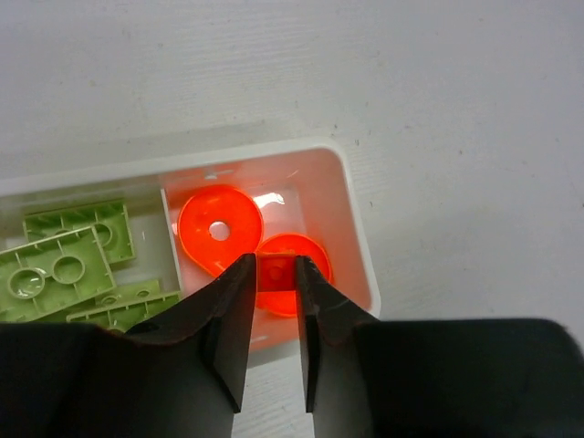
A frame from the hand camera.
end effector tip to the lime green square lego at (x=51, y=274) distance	99mm
